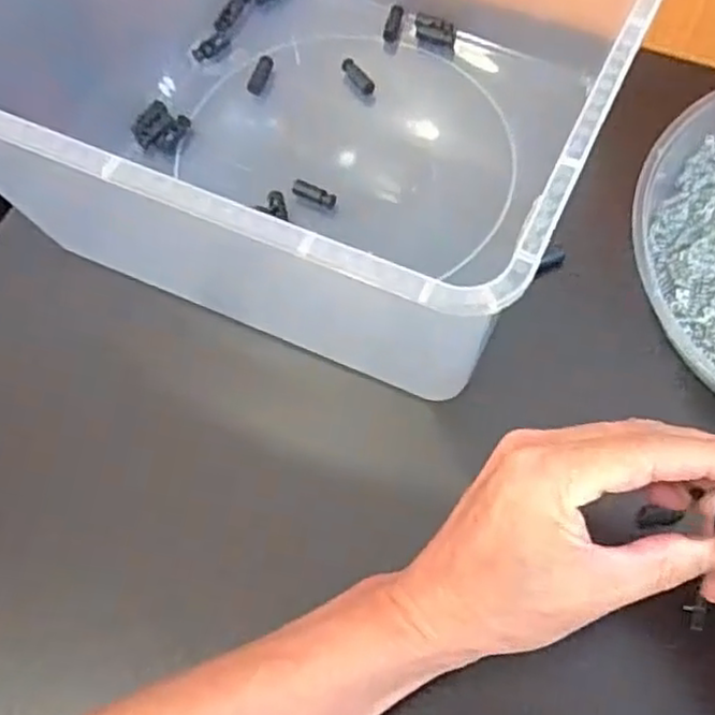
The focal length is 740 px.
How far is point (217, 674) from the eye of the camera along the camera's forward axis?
287 mm

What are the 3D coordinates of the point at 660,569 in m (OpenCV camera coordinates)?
(0.115, 0.080, 0.260)

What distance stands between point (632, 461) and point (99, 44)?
451mm

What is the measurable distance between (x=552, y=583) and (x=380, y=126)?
31.3 cm

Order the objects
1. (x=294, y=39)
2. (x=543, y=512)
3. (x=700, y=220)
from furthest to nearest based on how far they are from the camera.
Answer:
1. (x=294, y=39)
2. (x=700, y=220)
3. (x=543, y=512)

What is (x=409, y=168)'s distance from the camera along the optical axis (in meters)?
0.459

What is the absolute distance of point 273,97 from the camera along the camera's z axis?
1.605ft

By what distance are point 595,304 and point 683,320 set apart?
158 millimetres

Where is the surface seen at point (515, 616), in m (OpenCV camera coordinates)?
(0.061, 0.099, 0.266)

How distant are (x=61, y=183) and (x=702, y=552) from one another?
354 mm

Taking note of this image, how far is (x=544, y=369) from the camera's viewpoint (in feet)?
1.763

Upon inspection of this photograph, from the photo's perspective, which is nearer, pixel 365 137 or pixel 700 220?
pixel 700 220

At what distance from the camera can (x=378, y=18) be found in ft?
1.661

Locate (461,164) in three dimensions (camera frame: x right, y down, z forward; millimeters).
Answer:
(66, -114, 457)

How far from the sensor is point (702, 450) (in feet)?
0.808

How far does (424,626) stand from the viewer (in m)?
0.272

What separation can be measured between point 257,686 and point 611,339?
36.6cm

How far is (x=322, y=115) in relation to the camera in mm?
478

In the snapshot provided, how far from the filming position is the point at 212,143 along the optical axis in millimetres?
473

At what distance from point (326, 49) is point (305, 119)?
0.054 metres

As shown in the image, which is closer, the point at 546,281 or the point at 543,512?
the point at 543,512

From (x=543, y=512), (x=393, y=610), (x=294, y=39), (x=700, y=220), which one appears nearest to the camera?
(x=543, y=512)

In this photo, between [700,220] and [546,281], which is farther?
[546,281]
